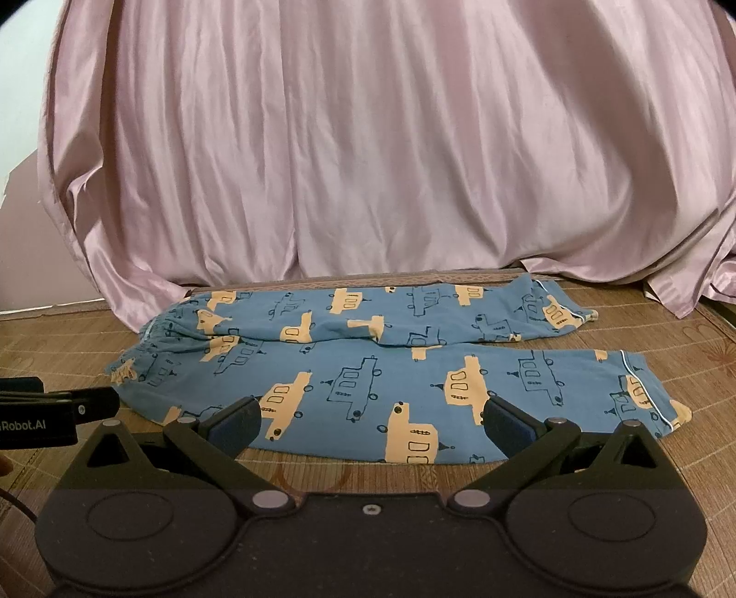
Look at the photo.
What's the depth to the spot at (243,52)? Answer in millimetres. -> ~432 mm
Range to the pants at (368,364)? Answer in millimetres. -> ~372 mm
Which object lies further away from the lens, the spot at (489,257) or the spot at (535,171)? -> the spot at (489,257)
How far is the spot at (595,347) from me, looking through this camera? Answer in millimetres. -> ~372 mm
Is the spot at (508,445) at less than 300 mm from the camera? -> yep
